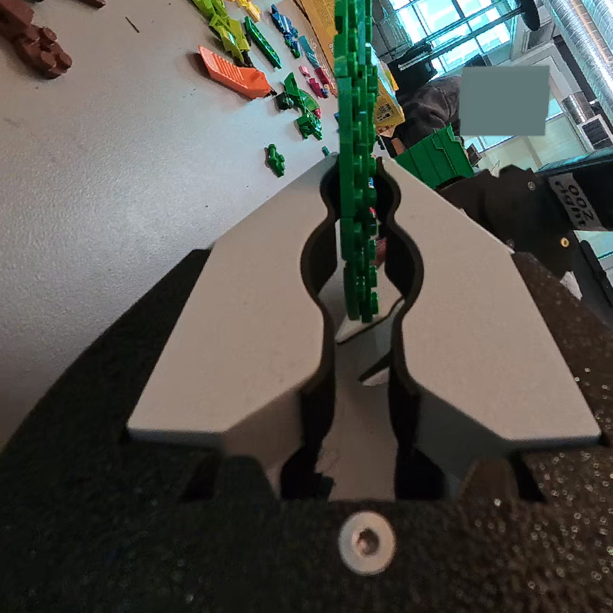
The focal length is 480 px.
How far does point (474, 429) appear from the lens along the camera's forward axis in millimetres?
68

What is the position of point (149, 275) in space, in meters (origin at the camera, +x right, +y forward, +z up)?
(-0.046, 0.152, 0.011)

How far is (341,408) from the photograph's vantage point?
24.5 cm

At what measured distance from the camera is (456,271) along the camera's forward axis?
8.8 centimetres

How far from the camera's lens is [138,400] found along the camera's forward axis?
0.244 ft

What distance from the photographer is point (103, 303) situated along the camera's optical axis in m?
0.133

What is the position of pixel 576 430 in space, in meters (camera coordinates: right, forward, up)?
(0.036, 0.065, -0.016)

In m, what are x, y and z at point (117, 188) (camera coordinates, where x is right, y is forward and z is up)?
(-0.058, 0.152, 0.038)

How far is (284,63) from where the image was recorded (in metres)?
0.422

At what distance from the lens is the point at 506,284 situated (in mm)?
85

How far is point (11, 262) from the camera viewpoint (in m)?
0.113

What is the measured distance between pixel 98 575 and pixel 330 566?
0.023 m

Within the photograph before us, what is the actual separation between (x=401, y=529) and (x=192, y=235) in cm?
14.5

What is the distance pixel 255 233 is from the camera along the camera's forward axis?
100mm
